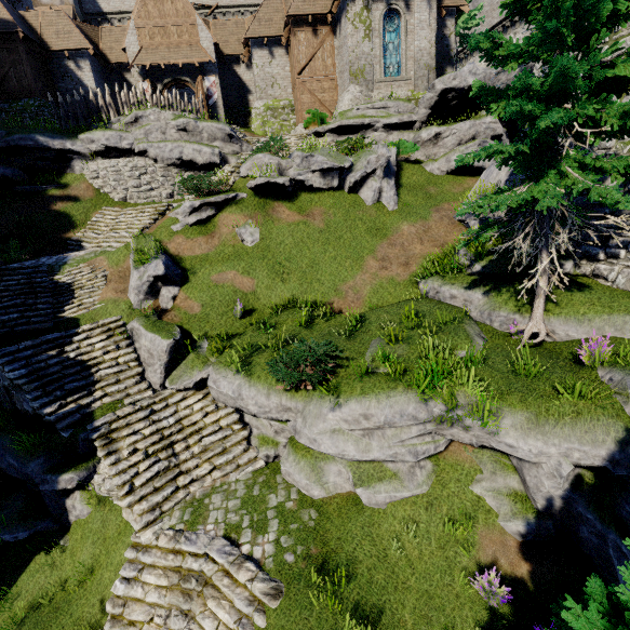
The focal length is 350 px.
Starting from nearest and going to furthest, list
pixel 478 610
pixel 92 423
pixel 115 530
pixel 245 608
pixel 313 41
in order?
pixel 478 610 → pixel 245 608 → pixel 115 530 → pixel 92 423 → pixel 313 41

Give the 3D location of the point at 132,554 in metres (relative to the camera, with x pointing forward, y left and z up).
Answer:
(8.18, 4.43, -5.80)

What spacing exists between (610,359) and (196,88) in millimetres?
30852

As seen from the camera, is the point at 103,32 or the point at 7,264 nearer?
the point at 7,264

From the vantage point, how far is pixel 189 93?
39463 mm

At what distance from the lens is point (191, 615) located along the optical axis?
7214mm

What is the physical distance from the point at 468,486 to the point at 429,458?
0.94 m

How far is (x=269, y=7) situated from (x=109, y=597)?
36.1 meters

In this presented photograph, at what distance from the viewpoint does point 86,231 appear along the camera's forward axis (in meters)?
18.6

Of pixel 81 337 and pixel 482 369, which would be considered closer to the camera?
pixel 482 369

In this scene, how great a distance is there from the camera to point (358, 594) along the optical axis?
6.63 meters

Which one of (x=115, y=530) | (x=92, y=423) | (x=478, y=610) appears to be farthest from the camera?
(x=92, y=423)

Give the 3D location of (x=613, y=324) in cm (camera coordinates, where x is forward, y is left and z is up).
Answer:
(889, -745, -25)

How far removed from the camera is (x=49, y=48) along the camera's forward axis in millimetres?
24383

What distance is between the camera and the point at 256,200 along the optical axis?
1696cm

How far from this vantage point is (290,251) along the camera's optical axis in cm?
1568

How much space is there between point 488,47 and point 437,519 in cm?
1032

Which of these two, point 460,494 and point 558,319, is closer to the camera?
point 460,494

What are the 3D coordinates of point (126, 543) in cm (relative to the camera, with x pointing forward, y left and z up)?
(862, 480, -581)

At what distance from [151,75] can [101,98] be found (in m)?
7.00

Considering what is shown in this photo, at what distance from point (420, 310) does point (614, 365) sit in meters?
5.41

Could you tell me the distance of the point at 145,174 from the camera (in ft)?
68.0

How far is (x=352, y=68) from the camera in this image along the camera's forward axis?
75.6 ft
